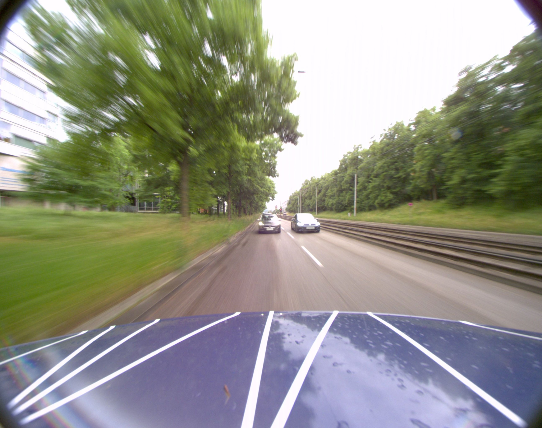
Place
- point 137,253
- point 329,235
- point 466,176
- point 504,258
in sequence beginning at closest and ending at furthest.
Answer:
point 137,253
point 504,258
point 329,235
point 466,176

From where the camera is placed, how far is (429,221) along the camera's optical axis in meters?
23.1

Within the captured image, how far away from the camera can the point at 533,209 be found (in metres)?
15.9

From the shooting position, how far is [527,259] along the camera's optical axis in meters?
6.80

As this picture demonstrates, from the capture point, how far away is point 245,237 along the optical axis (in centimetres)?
1327

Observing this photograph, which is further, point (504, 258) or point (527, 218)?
point (527, 218)

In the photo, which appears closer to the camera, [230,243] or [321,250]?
[321,250]

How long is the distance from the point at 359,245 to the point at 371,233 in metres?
5.10

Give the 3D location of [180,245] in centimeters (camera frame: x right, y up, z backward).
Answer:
(-257, -81, -533)

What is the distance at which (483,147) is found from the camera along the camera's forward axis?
22.1 meters

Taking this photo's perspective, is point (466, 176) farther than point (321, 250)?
Yes

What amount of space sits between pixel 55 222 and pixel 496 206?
33.8m

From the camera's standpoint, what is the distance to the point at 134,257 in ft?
12.4

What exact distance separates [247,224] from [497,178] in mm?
22963

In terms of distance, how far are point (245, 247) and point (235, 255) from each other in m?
1.68

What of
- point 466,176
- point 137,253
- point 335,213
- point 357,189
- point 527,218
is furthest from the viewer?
point 335,213

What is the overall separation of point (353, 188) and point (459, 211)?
26403mm

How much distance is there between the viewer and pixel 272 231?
45.6ft

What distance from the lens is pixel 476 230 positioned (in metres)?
17.3

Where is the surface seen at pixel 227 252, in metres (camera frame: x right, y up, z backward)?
(-1.89, -1.55, -8.10)

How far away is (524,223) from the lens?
49.0 ft

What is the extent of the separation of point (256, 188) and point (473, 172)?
2301 centimetres

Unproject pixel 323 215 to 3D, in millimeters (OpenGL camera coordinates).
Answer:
(16433, 60, -60389)
